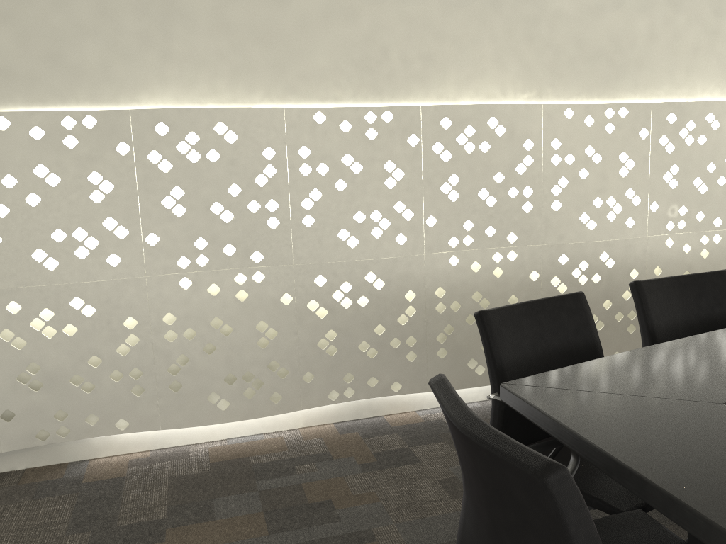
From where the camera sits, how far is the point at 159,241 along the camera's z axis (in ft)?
8.25

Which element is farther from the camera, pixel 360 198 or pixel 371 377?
pixel 371 377

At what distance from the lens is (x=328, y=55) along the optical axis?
2647mm

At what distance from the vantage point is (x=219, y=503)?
2.23 metres

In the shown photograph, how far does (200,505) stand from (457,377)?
4.25 ft

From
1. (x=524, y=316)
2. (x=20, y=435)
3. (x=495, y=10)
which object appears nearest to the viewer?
(x=524, y=316)

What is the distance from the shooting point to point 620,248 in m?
3.09

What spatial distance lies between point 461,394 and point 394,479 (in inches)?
32.0

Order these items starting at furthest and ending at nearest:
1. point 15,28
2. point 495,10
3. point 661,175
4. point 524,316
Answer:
1. point 661,175
2. point 495,10
3. point 15,28
4. point 524,316

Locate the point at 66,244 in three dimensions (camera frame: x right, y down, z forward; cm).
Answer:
(-113, -11, 241)

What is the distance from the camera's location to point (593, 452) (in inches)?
43.3

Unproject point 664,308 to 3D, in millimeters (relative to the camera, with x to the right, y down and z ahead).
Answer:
(981, 119, 2044)

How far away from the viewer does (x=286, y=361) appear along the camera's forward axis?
8.94ft

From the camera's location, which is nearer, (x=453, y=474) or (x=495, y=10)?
(x=453, y=474)

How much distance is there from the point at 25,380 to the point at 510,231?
2175 millimetres

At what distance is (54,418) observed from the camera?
251 cm

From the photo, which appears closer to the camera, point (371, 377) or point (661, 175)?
point (371, 377)

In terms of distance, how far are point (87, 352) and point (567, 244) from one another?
7.16 ft

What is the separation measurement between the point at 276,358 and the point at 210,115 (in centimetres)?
105

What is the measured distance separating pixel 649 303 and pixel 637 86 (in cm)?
152

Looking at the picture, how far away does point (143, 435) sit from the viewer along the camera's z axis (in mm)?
2664

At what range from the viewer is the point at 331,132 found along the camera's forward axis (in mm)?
2649

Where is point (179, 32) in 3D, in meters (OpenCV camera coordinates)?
(-0.72, -0.94, 2.48)
